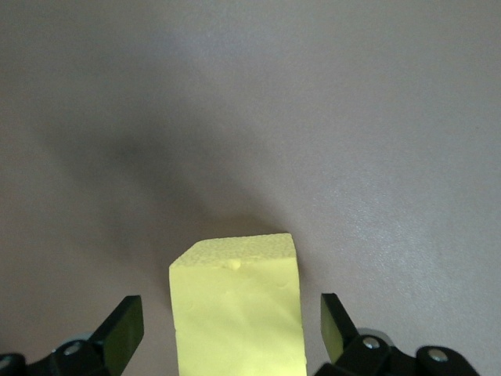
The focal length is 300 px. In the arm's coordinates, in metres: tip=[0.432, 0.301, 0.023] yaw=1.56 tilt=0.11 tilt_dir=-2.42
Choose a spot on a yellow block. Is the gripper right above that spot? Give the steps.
Yellow block: at (236, 285)
Spot straight below the gripper: (232, 299)
Offset right in the picture: about 0.006 m
Offset up in the picture: about 0.019 m
Picture right, in the arm's axes = (cos(yaw), sin(yaw)) = (cos(1.56), sin(1.56)) = (0.011, 1.000)
Picture up, in the arm's axes = (-sin(yaw), cos(yaw)) = (-1.000, 0.011)
Move = offset right * picture right + offset up * picture up = 0.006 * (0.011, 1.000) + 0.019 * (-1.000, 0.011) = (-0.019, 0.006) m
New position = tip + move = (0.432, 0.301) + (-0.019, 0.006) = (0.413, 0.307) m
Length of the move = sqrt((-0.019)^2 + 0.006^2) = 0.01992 m
Lined up (within 0.02 m)? 0.01992 < 0.02, so yes
